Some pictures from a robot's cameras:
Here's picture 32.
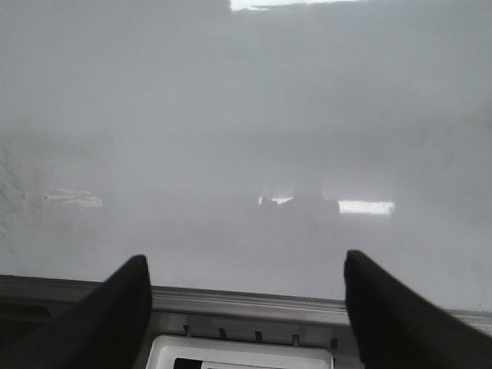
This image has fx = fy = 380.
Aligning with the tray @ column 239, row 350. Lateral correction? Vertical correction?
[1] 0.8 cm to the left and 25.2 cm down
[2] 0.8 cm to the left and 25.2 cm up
1
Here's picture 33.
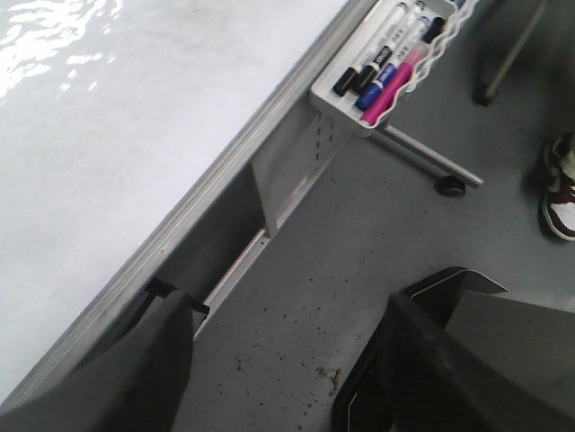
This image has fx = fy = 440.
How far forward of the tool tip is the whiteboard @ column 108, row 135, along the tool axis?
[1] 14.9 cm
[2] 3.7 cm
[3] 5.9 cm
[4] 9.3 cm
1
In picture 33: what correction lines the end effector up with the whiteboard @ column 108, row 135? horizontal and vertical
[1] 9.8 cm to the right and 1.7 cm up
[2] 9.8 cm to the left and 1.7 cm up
2
